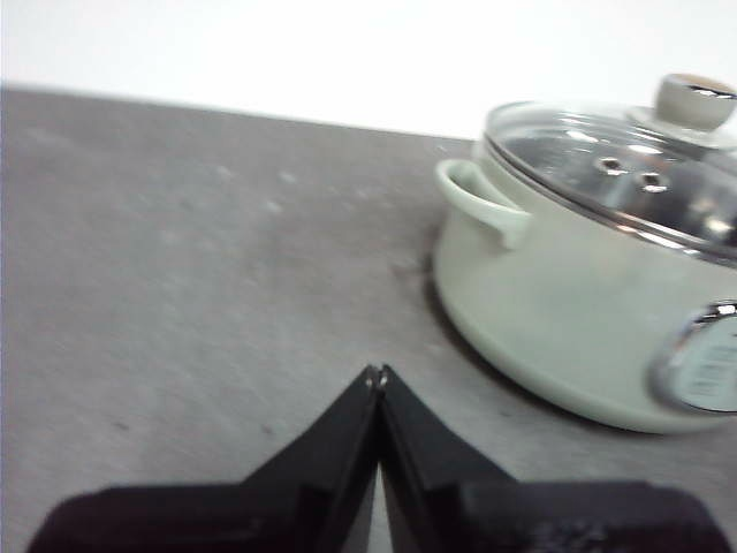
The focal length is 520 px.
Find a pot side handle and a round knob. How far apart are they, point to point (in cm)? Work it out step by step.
Pot side handle: pixel (498, 216), depth: about 29.4 cm
Round knob: pixel (694, 103), depth: about 30.7 cm
Gap in the image plane: about 13.6 cm
Depth gap = 30.7 - 29.4 = 1.3 cm
Distance = sqrt(gap in the image plane^2 + depth gap^2) = sqrt(13.6^2 + 1.3^2) = 13.7 cm
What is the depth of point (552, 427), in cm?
33.0
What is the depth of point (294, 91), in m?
0.708
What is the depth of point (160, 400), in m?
0.290
